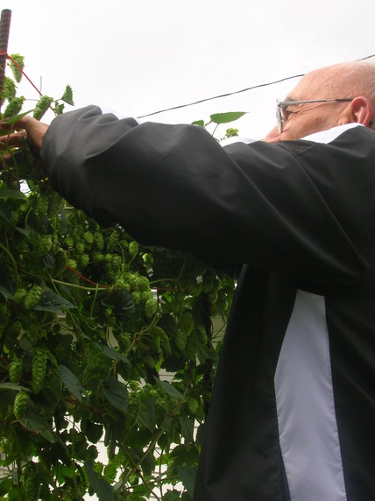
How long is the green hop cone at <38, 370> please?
I'd put the green hop cone at <38, 370> at 0.2 feet.

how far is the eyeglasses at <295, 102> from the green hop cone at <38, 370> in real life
Close to 1.7 feet.

